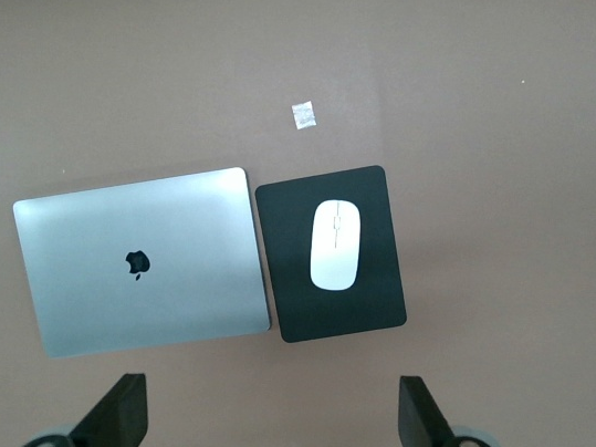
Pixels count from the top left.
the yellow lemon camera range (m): No yellow lemon in this image.
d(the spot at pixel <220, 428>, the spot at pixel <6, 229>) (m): 0.390
